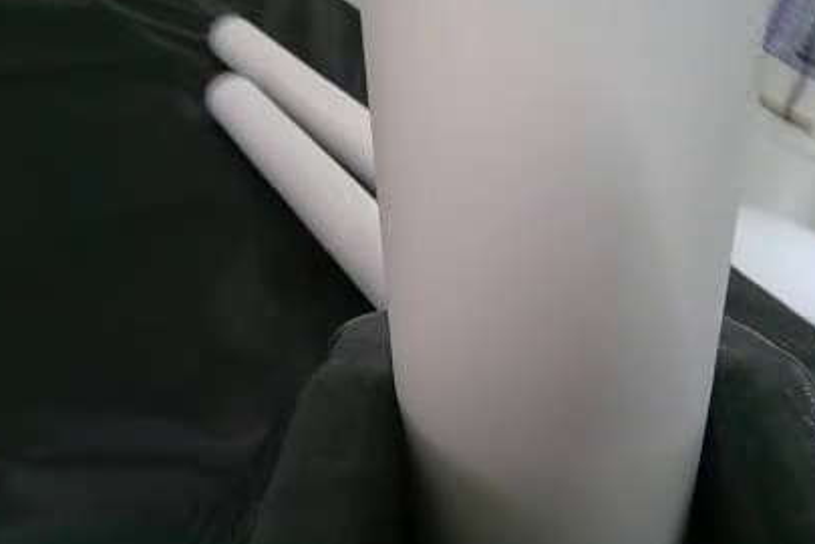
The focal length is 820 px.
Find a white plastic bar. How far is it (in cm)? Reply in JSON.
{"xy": [339, 212], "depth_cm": 31.9}
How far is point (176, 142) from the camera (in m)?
0.381
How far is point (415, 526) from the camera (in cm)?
7.4
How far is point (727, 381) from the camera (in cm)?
7.2
